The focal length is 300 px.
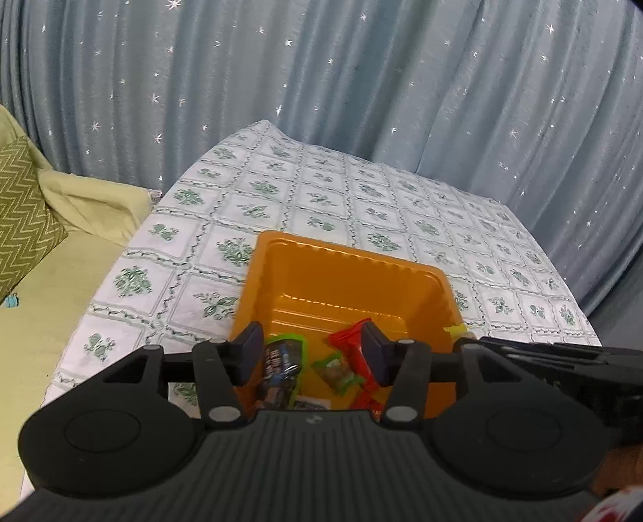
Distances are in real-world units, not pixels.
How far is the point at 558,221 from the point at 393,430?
118.5 centimetres

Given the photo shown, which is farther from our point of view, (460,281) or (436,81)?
(436,81)

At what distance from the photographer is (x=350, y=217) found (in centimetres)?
49.9

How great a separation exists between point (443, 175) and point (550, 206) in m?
0.492

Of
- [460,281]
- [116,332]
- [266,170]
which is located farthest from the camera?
[266,170]

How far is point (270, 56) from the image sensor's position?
60.8 centimetres

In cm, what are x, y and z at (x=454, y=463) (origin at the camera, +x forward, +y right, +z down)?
(4.3, 2.5, 3.8)

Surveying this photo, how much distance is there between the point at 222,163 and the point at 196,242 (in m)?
0.234

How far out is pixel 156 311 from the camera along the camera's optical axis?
27.0 cm

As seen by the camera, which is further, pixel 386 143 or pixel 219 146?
pixel 386 143

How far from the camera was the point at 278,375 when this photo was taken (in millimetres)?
223

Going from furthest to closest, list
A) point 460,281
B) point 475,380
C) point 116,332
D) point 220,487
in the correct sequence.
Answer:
point 460,281
point 116,332
point 475,380
point 220,487

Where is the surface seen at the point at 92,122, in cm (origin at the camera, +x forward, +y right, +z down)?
(67.8, -72.7, -43.7)

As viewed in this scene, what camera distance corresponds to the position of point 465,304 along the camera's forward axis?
40.6 centimetres

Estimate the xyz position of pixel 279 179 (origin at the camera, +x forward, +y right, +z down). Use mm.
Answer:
(537, -76, -150)

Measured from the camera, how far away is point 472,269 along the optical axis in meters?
0.475

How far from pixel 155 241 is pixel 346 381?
0.277 metres

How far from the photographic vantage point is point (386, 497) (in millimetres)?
38

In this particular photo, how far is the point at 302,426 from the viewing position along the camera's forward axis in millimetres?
57

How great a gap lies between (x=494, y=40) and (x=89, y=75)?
1168 millimetres

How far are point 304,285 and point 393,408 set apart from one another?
26.7 cm

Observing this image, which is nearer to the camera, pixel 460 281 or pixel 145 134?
pixel 460 281

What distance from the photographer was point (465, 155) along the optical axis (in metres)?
0.786
